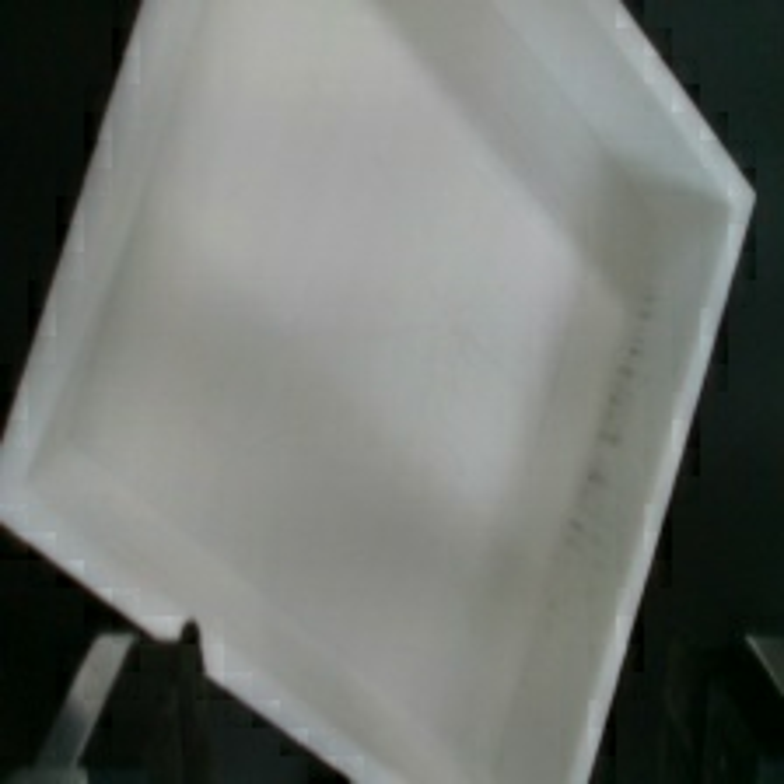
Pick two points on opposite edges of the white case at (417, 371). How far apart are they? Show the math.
Physical span ≈ 12.3 cm
Edges: (59, 268), (681, 448)
Span in pixels = √((681 - 59)² + (448 - 268)²) = 648 px
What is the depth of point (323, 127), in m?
0.12
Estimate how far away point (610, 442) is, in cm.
13.5
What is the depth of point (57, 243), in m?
0.11
